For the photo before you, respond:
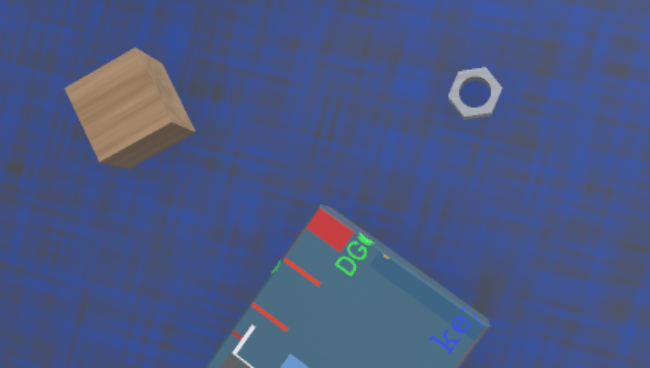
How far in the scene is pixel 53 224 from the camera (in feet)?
0.92

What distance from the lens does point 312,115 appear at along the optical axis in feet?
0.88

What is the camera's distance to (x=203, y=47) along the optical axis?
10.85 inches

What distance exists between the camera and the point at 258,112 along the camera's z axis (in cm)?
27.2

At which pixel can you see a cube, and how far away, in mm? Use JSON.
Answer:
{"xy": [129, 109], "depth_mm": 253}

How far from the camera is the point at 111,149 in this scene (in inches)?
9.95

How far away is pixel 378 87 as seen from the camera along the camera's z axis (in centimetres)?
26.7

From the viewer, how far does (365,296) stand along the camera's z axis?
0.24m

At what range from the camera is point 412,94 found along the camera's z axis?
0.871 ft

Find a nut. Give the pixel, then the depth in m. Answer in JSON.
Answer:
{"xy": [467, 77], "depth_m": 0.257}

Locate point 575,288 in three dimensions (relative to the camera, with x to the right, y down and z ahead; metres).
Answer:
(0.069, 0.029, 0.255)

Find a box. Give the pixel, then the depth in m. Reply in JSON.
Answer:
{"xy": [337, 359], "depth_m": 0.238}

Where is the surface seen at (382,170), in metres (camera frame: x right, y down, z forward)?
(0.016, -0.004, 0.265)
